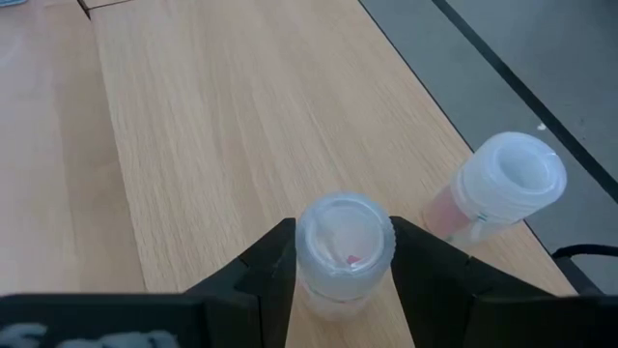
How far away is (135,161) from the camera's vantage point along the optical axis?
178 mm

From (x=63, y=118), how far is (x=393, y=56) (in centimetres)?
25.6

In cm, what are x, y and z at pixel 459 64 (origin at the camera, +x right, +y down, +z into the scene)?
(70.1, -52.4, 146.4)

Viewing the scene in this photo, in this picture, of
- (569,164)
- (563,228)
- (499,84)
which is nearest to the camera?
(563,228)

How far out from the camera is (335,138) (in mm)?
190

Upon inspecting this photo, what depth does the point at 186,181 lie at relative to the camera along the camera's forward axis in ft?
0.570

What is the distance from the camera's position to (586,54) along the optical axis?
5.023 feet

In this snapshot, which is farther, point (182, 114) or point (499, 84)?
point (499, 84)

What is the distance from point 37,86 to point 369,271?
1.009ft

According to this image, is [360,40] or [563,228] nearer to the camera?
[360,40]

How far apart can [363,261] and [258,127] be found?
0.122 metres

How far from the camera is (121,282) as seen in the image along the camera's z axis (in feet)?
0.625

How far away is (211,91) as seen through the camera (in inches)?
7.96

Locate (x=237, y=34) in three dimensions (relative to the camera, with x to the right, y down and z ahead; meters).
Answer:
(-0.053, -0.103, 0.226)

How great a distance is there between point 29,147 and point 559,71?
1.927 meters

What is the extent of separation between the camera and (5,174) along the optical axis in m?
0.219

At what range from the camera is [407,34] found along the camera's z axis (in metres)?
1.545
